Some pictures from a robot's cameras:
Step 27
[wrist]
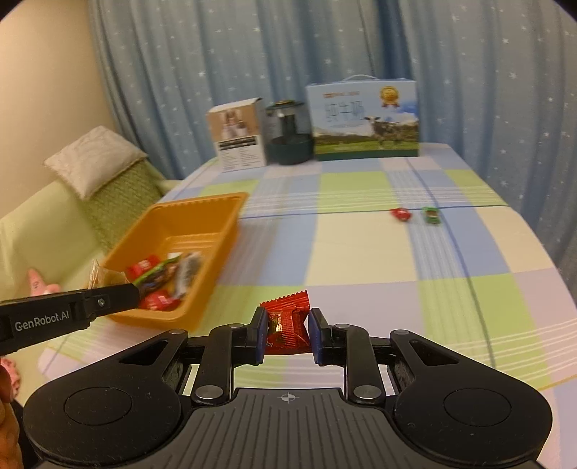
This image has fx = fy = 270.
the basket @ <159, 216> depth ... 48.7 cm
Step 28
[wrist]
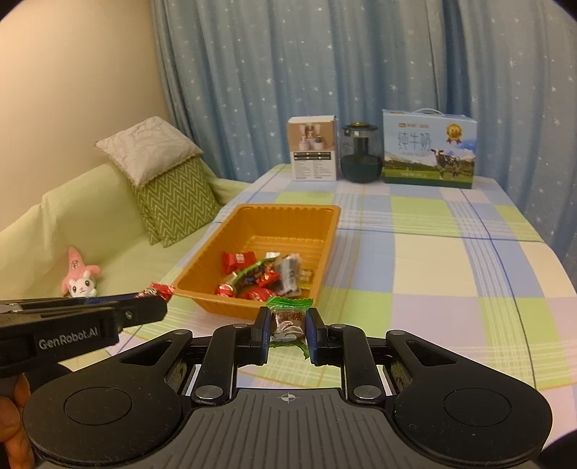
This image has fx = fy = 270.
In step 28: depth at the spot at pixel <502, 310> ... 30.9 cm
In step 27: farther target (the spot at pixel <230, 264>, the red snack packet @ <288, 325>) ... the spot at pixel <230, 264>
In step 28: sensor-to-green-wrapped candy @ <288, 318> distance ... 13.5 cm
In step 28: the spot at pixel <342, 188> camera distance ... 72.6 cm
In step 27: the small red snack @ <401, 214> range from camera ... 40.7 cm
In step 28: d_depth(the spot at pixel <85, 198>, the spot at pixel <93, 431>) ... 99.0 cm
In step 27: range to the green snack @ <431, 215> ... 39.5 cm
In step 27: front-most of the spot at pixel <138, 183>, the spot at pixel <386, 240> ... the spot at pixel <386, 240>
